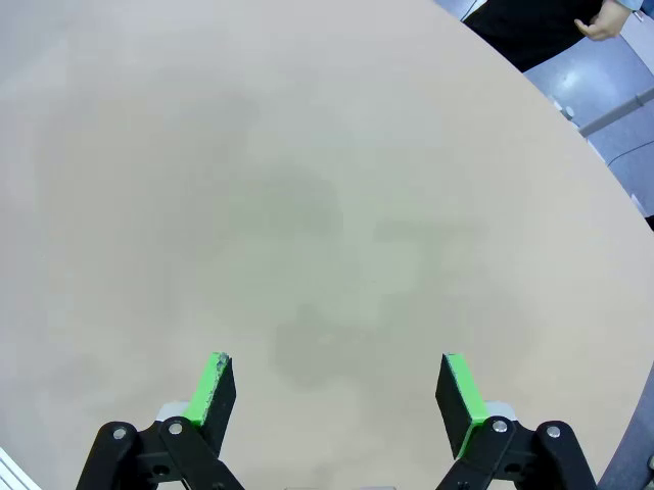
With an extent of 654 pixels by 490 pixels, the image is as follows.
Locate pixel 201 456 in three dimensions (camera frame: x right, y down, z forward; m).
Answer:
(-0.032, 0.051, 0.079)

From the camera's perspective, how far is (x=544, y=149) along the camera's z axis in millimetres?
297

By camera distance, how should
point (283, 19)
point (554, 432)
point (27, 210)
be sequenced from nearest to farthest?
point (554, 432)
point (27, 210)
point (283, 19)

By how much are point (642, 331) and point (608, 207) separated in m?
0.15

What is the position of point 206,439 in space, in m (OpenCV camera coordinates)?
(-0.036, 0.056, 0.096)

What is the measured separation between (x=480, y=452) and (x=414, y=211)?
0.661ft

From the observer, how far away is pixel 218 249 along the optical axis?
23.9cm

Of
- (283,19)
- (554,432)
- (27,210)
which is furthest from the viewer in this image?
(283,19)

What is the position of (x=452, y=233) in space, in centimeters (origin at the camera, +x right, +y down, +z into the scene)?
(9.2, -1.3, 26.8)

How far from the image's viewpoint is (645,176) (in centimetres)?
147.6

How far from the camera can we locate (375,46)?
0.923ft

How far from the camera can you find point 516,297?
0.27 m

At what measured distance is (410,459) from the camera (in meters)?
0.24

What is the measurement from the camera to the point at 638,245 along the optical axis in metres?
0.31

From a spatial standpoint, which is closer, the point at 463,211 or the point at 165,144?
the point at 165,144

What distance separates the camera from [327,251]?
0.823ft

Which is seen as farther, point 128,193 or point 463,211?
point 463,211

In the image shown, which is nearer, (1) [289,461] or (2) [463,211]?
(1) [289,461]

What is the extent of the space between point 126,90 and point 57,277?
5.98 inches

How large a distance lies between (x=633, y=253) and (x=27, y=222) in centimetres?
57.0

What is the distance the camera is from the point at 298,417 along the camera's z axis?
232mm

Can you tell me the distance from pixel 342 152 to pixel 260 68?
95 mm

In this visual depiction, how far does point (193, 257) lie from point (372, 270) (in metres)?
0.12
